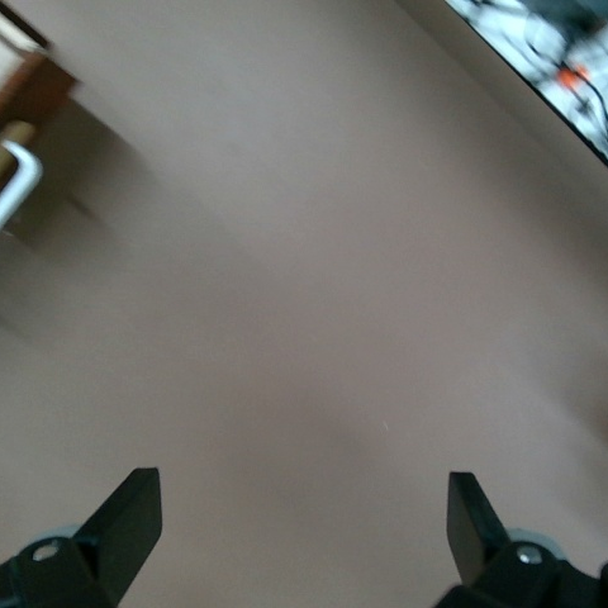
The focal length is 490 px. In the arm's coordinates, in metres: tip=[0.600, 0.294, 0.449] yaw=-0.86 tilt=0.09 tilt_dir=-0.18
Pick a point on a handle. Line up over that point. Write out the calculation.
Handle: at (27, 176)
Where the gripper would land: (304, 332)
Offset right in the image ~ -0.245 m
Offset up in the image ~ 0.160 m
Image right, in the arm's axes = (cos(yaw), sin(yaw)) = (cos(-0.86), sin(-0.86)) = (0.652, -0.758)
Image up, in the arm's axes = (-sin(yaw), cos(yaw)) = (0.758, 0.652)
Move = offset right * image right + offset up * image up = -0.245 * (0.652, -0.758) + 0.160 * (0.758, 0.652) = (-0.038, 0.290) m
Goal = tip + move = (0.600, 0.294) + (-0.038, 0.290) = (0.562, 0.584) m
Length of the move = sqrt((-0.038)**2 + 0.290**2) = 0.292 m
Lined up to begin with (within 0.02 m)? 0.292 >= 0.02, so no
